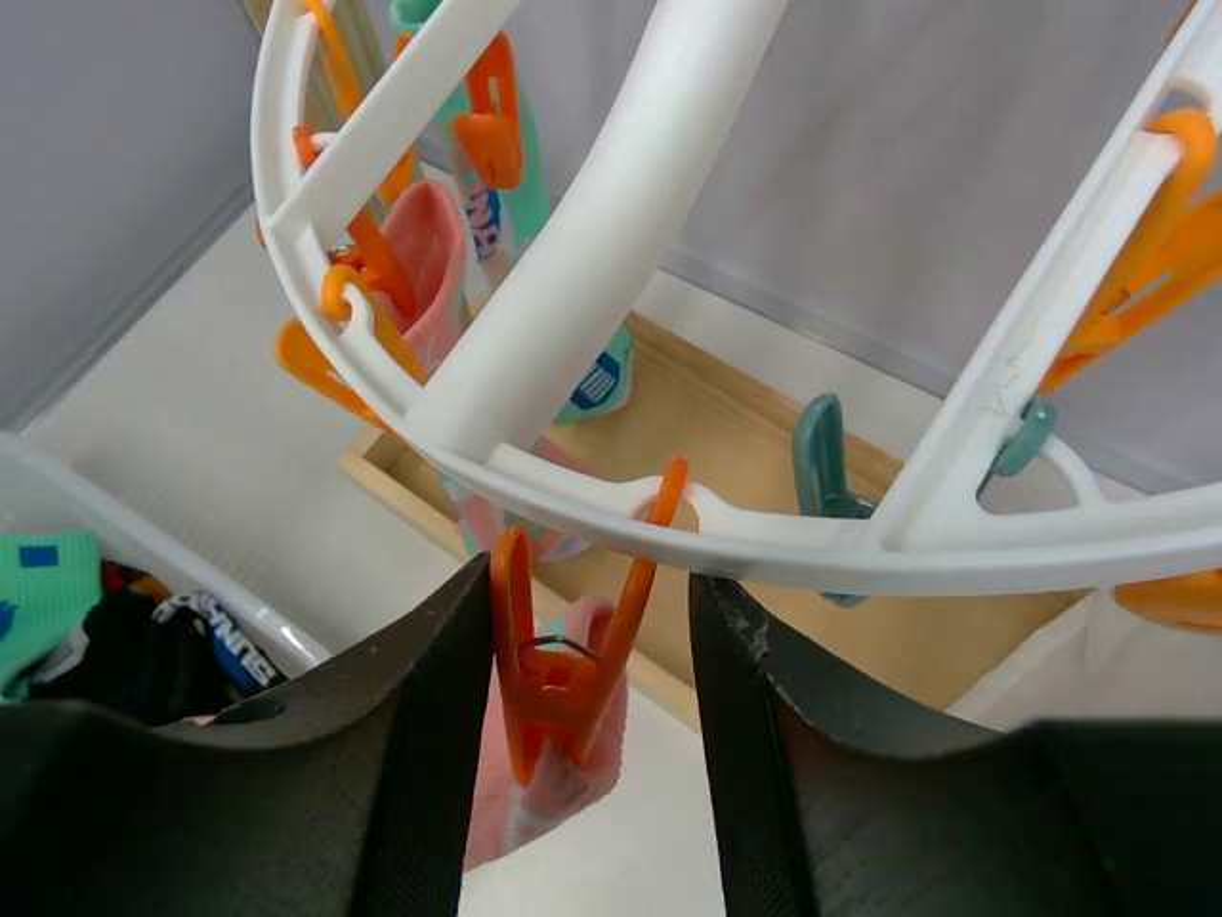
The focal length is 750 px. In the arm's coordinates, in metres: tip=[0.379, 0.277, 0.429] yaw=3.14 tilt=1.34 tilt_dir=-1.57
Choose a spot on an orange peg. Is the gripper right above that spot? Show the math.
Orange peg: pixel (566, 669)
Where the gripper would land: (592, 566)
Gap right in the image ≈ -0.004 m
Gap up in the image ≈ -0.020 m
Image right, in the arm's axes = (cos(yaw), sin(yaw)) = (cos(3.14), sin(3.14)) = (-1.000, 0.002)
Image up, in the arm's axes = (-sin(yaw), cos(yaw)) = (-0.002, -1.000)
Move = gap right · image right + gap up · image up = -0.004 · (-1.000, 0.002) + (-0.020) · (-0.002, -1.000) = (0.004, 0.020) m
Goal = tip + move = (0.379, 0.277) + (0.004, 0.020) = (0.383, 0.297) m
Distance to move = √(0.004² + 0.020²) = 0.02040 m
Lined up (within 0.02 m)? 0.02040 ≥ 0.02, so no
